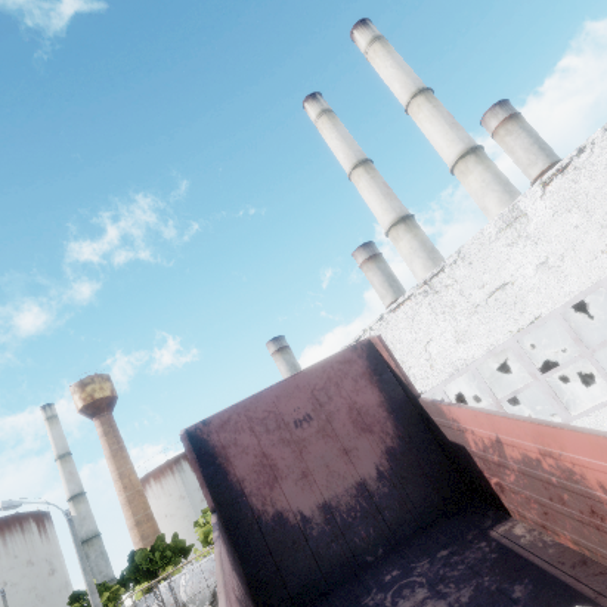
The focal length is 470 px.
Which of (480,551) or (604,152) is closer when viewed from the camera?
(480,551)

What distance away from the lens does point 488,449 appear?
519cm

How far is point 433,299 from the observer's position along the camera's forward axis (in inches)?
550

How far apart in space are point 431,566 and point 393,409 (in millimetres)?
2045

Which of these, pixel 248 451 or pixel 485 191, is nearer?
pixel 248 451

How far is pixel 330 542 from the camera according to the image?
5.86 m

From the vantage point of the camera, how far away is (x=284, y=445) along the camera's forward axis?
640 cm

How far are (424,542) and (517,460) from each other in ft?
5.68

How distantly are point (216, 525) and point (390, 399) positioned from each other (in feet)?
9.41

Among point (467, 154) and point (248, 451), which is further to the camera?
point (467, 154)

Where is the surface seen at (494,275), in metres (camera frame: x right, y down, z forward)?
(5.14, -0.75, 12.65)

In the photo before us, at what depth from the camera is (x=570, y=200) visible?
36.8ft

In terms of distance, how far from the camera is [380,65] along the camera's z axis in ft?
119

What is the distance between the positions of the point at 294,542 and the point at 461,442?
7.88 ft

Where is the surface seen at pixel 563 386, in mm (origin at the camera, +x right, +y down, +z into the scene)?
(9852, 3145, 17749)

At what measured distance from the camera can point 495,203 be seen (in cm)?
3095

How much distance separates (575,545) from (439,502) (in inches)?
74.7

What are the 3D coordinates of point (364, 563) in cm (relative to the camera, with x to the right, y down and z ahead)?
(74, 316, 573)

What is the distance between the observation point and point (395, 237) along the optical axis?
36.6 m

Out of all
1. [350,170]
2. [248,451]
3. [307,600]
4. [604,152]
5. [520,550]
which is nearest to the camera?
[520,550]

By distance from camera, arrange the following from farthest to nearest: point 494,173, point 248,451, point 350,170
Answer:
point 350,170 > point 494,173 > point 248,451

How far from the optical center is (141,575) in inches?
2091

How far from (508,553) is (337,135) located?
127ft
